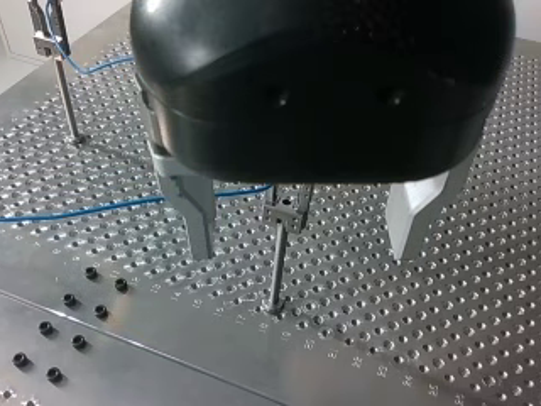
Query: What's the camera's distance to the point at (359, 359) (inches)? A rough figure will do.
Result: 16 inches from the camera.
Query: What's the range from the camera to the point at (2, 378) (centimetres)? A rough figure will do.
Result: I'd estimate 37 centimetres.
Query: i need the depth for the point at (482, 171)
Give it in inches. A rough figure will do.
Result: 23 inches.
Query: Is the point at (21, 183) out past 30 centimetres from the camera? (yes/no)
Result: Yes.
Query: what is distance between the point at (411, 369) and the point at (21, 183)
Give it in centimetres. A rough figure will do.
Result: Roughly 41 centimetres.
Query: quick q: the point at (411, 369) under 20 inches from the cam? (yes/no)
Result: Yes.
